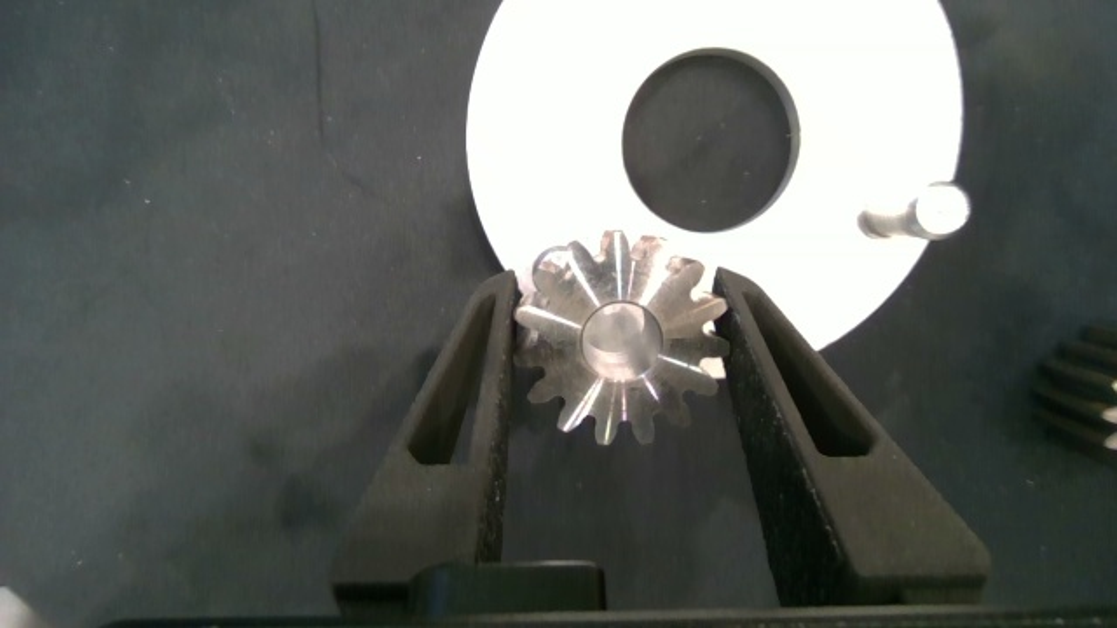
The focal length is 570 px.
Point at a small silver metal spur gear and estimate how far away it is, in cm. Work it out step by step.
Position in the image: (618, 342)
Endpoints: (617, 230), (625, 420)
Size in the image = sqrt((625 - 617)**2 + (420 - 230)**2) = 190 px
Physical size ~ 3.6 cm
Distance = focal length * physical size / size in the image = 570 * 3.6 / 190 = 10.8 cm
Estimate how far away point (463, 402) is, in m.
0.09
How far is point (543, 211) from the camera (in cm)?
15.9
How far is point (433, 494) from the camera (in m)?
0.07
